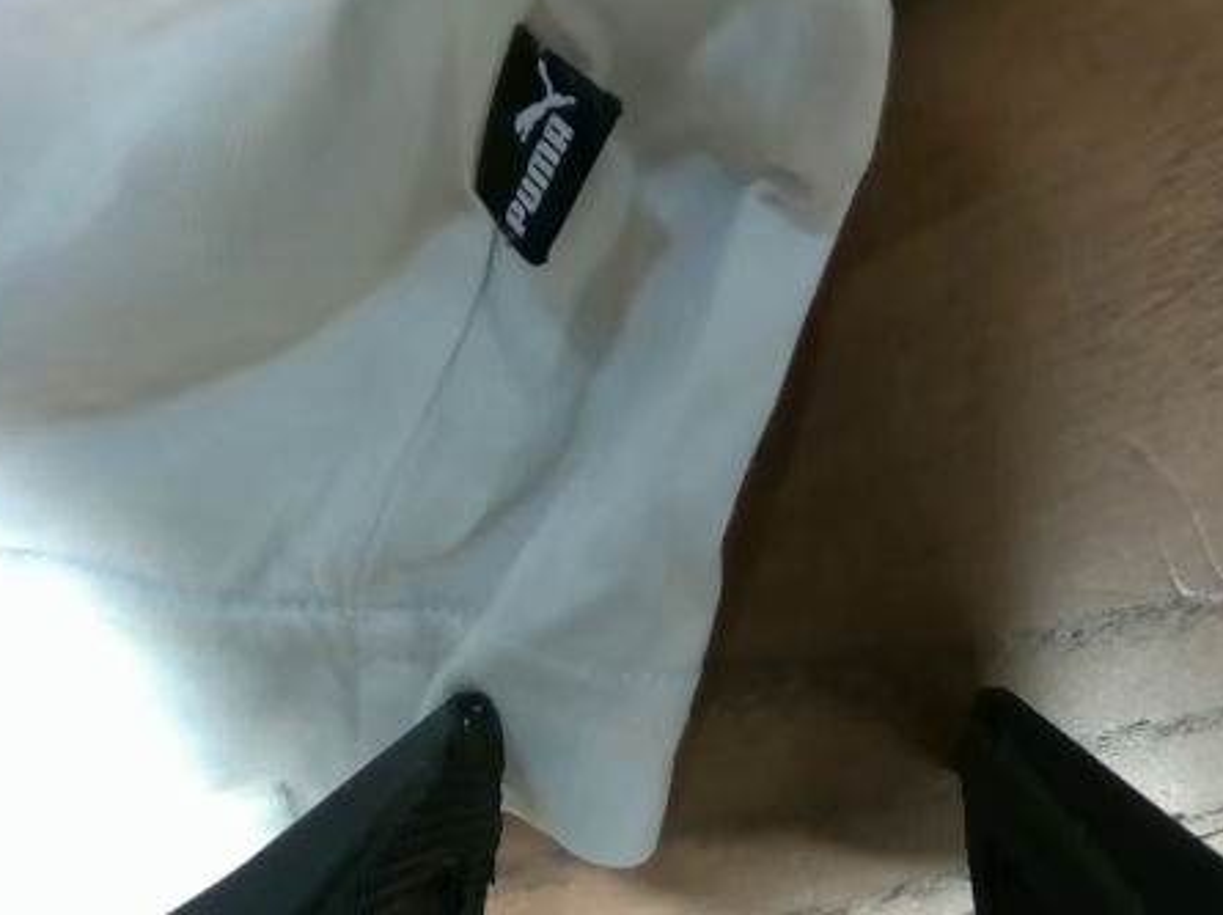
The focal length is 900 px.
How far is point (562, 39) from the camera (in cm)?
7.7
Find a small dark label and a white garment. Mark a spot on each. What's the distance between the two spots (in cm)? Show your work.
Small dark label: at (551, 119), depth ≈ 7.6 cm
White garment: at (287, 465), depth ≈ 9.1 cm
Offset across the image ≈ 4.3 cm
Depth offset = 9.1 - 7.6 = 1.5 cm
Straight-line distance = √(offset across the image² + depth offset²) = √(4.3² + 1.5²) = 4.6 cm
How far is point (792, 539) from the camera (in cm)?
9.4
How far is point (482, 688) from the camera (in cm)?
9.4
